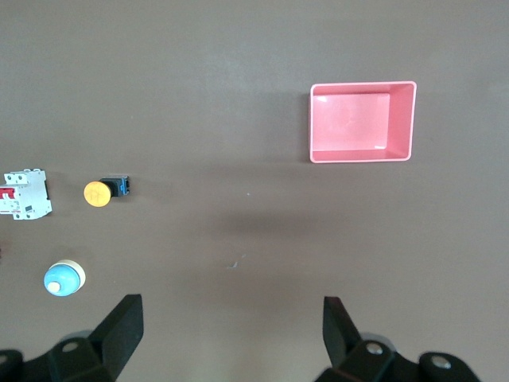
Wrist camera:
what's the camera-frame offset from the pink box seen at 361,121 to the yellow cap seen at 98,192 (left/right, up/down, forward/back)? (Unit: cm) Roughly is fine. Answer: Left: 41 centimetres; down: 12 centimetres; back: 4 centimetres
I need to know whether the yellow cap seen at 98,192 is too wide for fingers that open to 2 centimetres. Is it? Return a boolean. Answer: True
